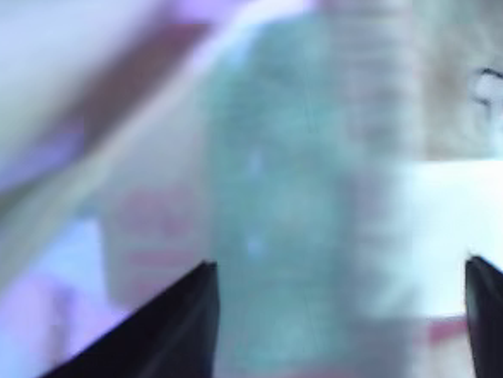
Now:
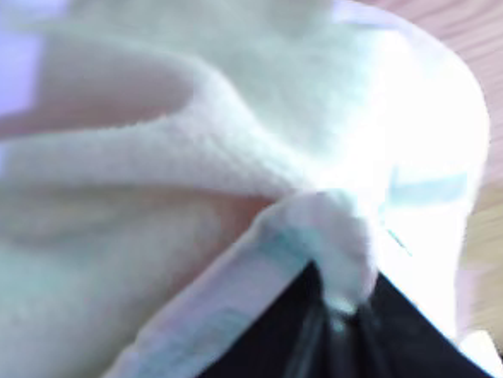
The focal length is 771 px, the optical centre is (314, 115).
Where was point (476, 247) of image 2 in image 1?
out of view
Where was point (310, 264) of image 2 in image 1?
moved
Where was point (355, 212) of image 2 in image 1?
moved
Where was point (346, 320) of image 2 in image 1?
on the gripper
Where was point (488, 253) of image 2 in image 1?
out of view
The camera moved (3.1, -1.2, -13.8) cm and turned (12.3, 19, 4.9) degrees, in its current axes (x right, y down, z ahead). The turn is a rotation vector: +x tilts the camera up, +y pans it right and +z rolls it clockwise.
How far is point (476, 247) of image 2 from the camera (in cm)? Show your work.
In image 1: out of view, so can't triangulate
Depth: about 33.5 cm
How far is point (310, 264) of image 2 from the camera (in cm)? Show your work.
In image 1: it moved, so can't triangulate
Depth: about 12.6 cm
